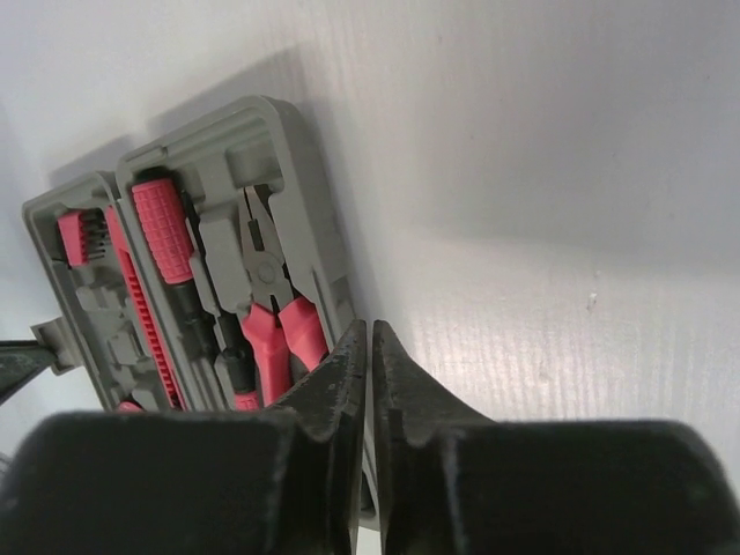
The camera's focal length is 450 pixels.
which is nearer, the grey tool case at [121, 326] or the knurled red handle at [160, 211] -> The knurled red handle.
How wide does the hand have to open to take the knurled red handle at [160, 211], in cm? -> 2.0cm.
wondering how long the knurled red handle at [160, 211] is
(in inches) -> 2.0in.
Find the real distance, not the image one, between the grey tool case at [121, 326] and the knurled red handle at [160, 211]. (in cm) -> 12.1cm.
